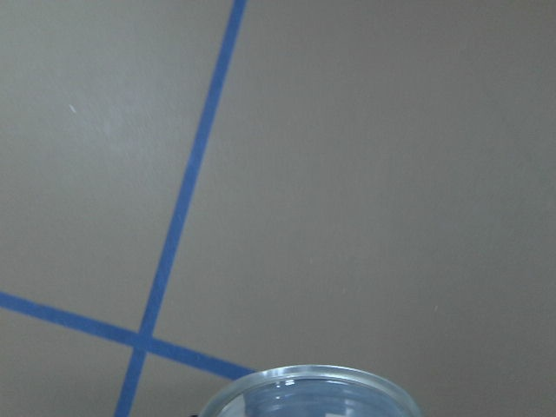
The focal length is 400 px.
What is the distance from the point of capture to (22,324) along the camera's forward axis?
0.989 feet

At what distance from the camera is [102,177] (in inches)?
12.24

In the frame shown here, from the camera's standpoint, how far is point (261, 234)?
31.4 cm

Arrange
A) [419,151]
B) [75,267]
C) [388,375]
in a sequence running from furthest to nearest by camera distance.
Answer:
[419,151], [75,267], [388,375]

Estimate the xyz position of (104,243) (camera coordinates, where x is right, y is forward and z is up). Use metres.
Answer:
(-0.132, 0.308, -0.026)

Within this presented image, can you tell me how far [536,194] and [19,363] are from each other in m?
0.413

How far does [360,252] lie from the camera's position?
0.308 m

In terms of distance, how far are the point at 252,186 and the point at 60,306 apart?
0.559 ft

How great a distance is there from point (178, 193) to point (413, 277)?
0.191 metres

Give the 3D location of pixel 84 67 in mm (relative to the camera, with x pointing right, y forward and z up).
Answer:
(-155, 324, 115)

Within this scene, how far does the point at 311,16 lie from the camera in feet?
1.159

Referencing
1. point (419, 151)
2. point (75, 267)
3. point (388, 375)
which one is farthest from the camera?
point (419, 151)

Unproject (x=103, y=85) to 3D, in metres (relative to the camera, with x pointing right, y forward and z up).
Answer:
(-0.139, 0.320, 0.099)

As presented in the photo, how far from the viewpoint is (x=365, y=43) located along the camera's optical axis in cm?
35.0

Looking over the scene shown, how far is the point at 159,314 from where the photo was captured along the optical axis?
301 mm

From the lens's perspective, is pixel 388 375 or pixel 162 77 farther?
pixel 162 77

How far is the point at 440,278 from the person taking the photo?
0.300m

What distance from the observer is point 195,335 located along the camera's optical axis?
0.298 meters

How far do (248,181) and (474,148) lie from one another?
0.184 metres

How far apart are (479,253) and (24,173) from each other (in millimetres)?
353

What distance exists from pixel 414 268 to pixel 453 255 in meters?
0.031

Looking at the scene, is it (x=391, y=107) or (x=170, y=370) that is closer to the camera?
(x=170, y=370)
